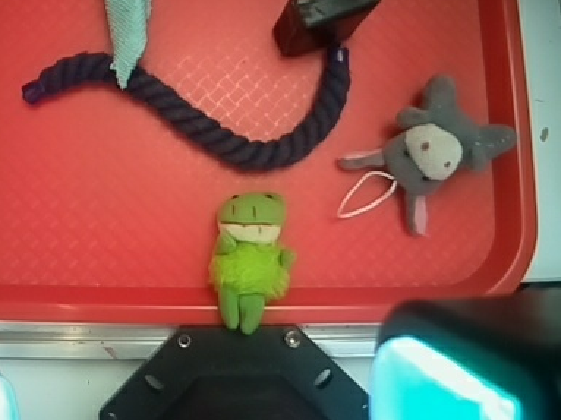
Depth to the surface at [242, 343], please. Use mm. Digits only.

264

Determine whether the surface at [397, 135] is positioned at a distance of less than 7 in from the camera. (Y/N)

N

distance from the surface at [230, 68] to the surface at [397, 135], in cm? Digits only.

10.7

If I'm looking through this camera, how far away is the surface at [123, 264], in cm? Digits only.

27.7

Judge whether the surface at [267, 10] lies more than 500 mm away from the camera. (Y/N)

N

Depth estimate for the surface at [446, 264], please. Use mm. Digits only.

315

